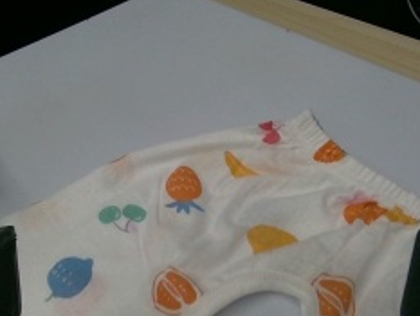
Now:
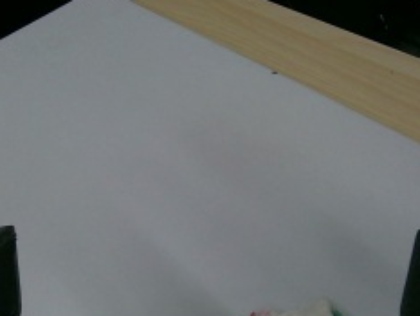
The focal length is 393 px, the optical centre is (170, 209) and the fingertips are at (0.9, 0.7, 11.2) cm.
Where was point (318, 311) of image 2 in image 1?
[304, 113]
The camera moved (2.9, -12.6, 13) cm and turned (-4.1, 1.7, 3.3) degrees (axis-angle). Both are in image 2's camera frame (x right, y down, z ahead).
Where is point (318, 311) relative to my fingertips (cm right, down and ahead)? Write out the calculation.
Same point in image 1: (304, 113)
Lens distortion: small
Corrected for the turn = (304, 113) rotated by (4.1, -1.7, -3.3) degrees = (287, 76)
Shift in y = 76 - 311 = -235 px
Pixels from centre = 76 - 209 = -133 px
Depth = (focal length * move down - pixels from centre * move ahead) / shift = (393 * (-12.6) - (-133) * 13) / (-235) = (-4951.8 - (-1729)) / (-235) = -3222.8 / (-235) = 13.7 cm
Right of the camera = (x - centre x) * depth / focal length = (318 - 170) * 13.7 / 393 = 5.2 cm
Down from the camera = (y - centre y) * depth / focal length = (311 - 209) * 13.7 / 393 = 3.6 cm
From the fingertips = (right, down, depth) - fingertips = (5.2, 3.6, 13.7) - (0.9, 0.7, 11.2) = (4.3, 2.9, 2.5) cm
Between the fingers? no
